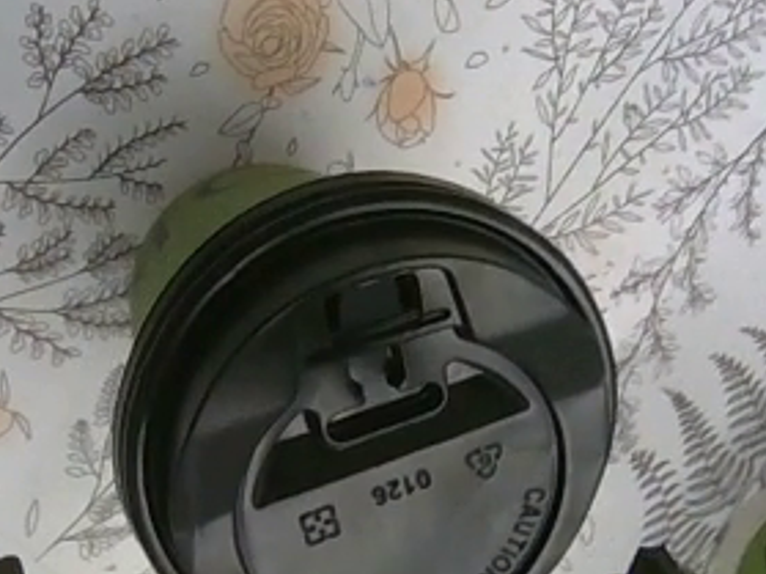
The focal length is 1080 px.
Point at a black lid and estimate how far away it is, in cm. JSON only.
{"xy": [366, 402], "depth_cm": 17.5}
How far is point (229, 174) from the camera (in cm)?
26.8
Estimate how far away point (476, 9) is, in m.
0.273
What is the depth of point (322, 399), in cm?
17.2
